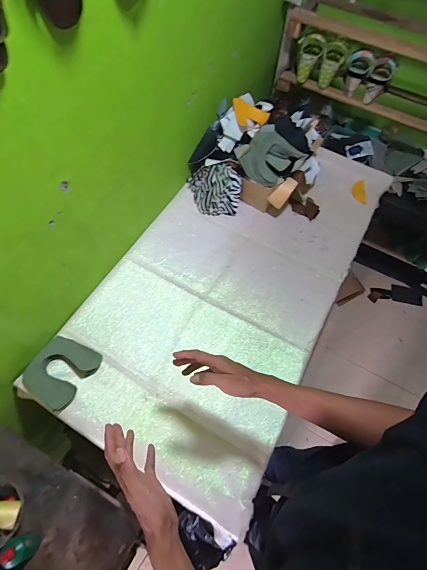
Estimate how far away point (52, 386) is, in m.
0.742
